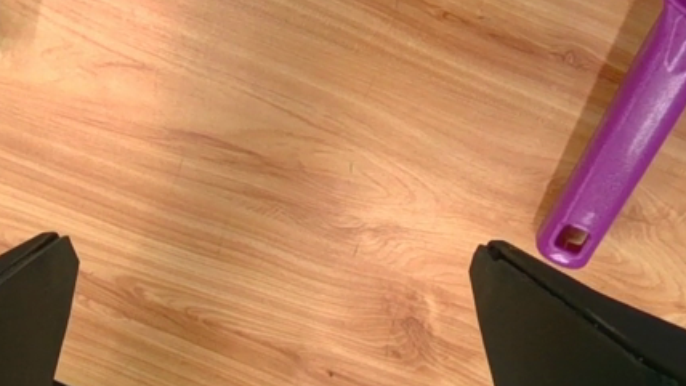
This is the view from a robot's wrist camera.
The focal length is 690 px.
**Looking at this photo, is point 651,380 or point 561,114 farther from where the picture was taken?**
point 561,114

**Tell me the distance between the camera and point 254,52. I need it in centimeters.**
about 30.4 cm

**how far away is point 561,180 from the camera in this shot
I need it in centimeters.**
about 31.2 cm

**Can you tell how far point 488,109 is from the camera? I need it in centimeters.**
about 30.4 cm

**What depth does the camera see point 258,95 at? I need it in centimeters.**
about 31.0 cm

